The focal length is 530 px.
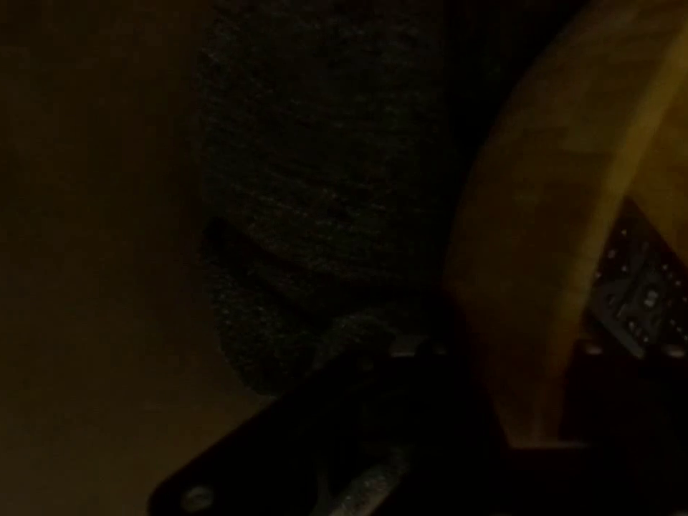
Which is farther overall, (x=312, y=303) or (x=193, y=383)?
(x=193, y=383)

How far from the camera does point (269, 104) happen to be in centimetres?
21.1

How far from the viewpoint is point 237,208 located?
216 mm

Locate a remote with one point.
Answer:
[653,294]

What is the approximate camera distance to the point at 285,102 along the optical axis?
207mm

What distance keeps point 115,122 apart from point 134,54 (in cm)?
3.4

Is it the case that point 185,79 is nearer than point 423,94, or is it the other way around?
point 423,94

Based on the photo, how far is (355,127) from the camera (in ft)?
0.64

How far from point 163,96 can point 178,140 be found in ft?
0.07

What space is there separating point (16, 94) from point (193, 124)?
3.04 inches

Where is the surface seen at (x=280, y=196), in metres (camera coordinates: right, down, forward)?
(-0.024, -0.024, 0.207)

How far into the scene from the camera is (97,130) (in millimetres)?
265

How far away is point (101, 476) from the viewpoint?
30.7cm

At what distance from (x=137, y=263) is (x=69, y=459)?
0.12 metres

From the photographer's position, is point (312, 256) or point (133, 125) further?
point (133, 125)

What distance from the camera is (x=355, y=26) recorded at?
0.19m

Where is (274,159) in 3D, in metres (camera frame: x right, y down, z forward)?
(-0.027, -0.039, 0.209)

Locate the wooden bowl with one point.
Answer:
[524, 236]

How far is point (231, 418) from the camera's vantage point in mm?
325
